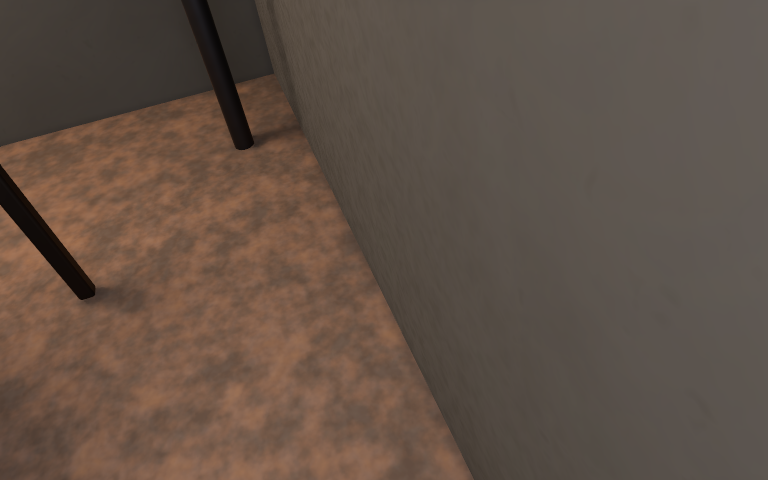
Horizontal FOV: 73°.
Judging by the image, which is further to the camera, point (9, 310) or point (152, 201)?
point (152, 201)

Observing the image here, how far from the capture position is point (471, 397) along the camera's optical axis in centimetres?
111.9

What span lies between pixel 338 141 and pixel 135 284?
1009 mm

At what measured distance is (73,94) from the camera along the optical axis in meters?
2.809

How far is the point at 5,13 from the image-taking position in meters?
2.470

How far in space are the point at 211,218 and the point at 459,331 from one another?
5.016 feet

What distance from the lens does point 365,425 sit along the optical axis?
1.515 metres

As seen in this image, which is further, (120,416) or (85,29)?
(85,29)

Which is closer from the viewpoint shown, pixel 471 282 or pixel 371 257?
pixel 471 282

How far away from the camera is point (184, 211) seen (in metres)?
2.293

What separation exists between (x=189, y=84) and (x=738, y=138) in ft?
10.238

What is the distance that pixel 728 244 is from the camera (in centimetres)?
34.0

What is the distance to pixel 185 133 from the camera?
108.36 inches

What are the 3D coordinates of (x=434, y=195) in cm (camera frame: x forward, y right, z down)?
(90.6, 8.9, -7.8)

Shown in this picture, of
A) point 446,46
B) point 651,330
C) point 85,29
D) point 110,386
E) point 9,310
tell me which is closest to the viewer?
point 651,330

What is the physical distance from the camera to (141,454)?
59.87 inches

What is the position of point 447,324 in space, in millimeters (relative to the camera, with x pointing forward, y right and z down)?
(1112, 137, 182)

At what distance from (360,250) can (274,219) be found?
0.435 metres

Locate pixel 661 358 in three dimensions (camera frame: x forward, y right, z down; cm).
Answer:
(44.7, 24.1, 10.3)

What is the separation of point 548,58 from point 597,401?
0.377 metres

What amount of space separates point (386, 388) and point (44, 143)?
244.7cm

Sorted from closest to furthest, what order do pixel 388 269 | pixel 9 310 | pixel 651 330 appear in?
pixel 651 330 → pixel 388 269 → pixel 9 310

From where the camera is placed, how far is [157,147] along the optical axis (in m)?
2.683
